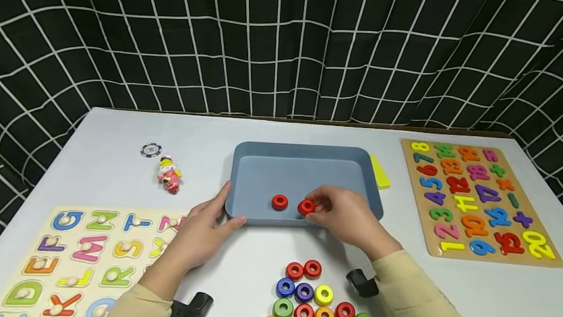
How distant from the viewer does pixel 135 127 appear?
69.0 centimetres

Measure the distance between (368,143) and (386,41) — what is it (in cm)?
24.2

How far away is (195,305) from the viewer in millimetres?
440

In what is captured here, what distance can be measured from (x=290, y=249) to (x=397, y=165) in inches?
11.88

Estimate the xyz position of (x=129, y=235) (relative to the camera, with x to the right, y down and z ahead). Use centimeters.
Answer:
(-23.9, 13.3, 52.5)

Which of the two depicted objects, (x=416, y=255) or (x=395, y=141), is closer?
(x=416, y=255)

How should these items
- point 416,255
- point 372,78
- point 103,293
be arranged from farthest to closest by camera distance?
point 372,78 > point 416,255 > point 103,293

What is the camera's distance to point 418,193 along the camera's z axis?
24.32 inches

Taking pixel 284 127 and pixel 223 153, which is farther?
pixel 284 127

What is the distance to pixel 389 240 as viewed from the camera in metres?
0.429

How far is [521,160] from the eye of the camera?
2.304ft

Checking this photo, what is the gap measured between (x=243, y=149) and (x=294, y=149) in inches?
4.16

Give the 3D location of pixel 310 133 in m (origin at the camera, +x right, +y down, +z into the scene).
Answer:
(0.065, -0.062, 0.717)

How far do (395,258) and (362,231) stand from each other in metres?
0.054

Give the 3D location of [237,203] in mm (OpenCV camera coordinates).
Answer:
(-79, 89, 584)

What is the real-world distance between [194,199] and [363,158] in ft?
1.127

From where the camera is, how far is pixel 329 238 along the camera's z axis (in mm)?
547

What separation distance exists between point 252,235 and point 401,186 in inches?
12.09

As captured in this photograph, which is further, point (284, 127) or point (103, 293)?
point (284, 127)

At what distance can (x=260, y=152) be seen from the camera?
0.662m

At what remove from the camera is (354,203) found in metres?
0.459

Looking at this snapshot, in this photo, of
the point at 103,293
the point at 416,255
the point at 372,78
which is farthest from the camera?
the point at 372,78

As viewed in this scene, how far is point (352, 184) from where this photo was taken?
0.627 m
